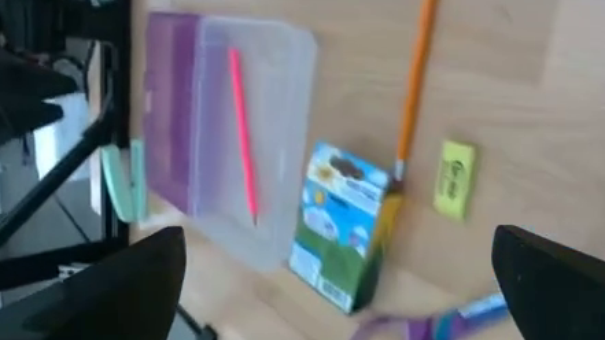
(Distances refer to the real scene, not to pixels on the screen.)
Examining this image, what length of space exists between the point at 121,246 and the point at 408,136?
0.577m

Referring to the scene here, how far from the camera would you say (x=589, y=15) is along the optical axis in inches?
8.65

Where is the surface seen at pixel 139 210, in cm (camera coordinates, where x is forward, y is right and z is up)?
(65.1, -24.1, -6.0)

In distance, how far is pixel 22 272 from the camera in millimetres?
626

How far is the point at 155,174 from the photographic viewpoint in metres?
0.577

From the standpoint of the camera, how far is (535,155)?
0.246 m

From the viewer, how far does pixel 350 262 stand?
0.321m

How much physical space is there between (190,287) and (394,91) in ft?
1.325

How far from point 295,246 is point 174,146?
0.857 feet

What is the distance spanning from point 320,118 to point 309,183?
0.058 m

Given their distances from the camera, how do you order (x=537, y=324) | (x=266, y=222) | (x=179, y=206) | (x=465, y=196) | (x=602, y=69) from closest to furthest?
(x=537, y=324), (x=602, y=69), (x=465, y=196), (x=266, y=222), (x=179, y=206)

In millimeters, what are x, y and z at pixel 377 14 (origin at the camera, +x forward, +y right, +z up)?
(313, 53, 110)

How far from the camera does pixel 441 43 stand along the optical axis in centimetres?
28.0

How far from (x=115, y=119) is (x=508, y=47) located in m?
0.558

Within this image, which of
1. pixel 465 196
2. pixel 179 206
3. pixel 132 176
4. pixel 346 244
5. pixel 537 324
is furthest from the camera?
pixel 132 176

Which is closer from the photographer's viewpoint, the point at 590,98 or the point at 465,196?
the point at 590,98

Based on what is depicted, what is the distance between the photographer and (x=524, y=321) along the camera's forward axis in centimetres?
9.5

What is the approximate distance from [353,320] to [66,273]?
0.495 meters

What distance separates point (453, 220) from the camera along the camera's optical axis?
28.8 centimetres

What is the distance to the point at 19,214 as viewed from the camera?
60.0cm

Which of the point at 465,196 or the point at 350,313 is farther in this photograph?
the point at 350,313

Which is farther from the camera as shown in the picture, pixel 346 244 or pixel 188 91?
pixel 188 91

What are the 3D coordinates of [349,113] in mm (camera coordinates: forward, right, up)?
(343, 36, 44)
